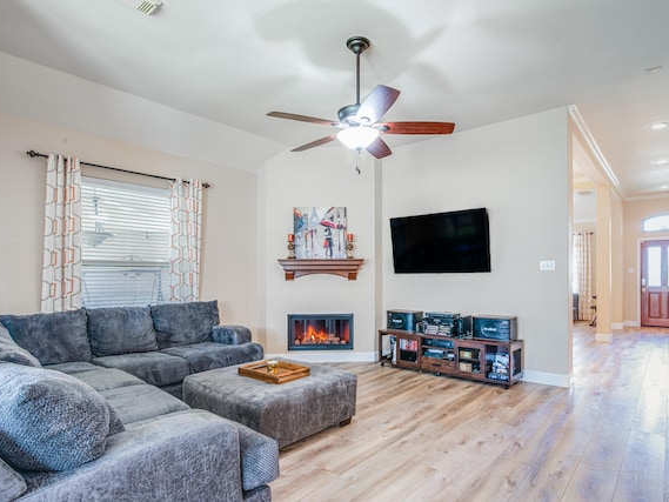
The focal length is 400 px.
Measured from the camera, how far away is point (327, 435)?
116 inches

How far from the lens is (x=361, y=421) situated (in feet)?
10.5

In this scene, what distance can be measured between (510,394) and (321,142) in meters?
3.00

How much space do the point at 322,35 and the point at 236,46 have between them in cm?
68

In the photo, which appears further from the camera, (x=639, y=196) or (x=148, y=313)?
(x=639, y=196)

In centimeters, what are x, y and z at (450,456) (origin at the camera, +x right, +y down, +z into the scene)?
(75, 133, 259)

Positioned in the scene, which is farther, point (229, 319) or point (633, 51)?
point (229, 319)

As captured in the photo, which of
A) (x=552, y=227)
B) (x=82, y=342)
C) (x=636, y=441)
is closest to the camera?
(x=636, y=441)

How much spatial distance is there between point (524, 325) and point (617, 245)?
5.52 meters

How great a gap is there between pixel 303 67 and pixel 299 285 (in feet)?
9.36

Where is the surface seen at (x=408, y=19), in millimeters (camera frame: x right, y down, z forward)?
(506, -1580, 2742)

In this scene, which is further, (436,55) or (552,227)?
(552,227)

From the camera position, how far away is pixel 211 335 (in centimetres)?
435

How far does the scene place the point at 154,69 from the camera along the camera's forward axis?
3.49 m

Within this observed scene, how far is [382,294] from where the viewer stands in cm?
560

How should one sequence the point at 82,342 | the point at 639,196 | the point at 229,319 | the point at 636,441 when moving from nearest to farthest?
the point at 636,441 < the point at 82,342 < the point at 229,319 < the point at 639,196

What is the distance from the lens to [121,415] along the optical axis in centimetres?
205

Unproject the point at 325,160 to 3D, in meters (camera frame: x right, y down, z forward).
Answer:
(-0.13, -1.25, 5.56)

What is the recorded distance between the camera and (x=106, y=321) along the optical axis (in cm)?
370

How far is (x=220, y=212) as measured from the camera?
17.1 ft

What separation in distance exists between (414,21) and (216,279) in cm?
366

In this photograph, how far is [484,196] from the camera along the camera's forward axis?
4750mm

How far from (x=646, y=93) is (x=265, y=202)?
437 cm
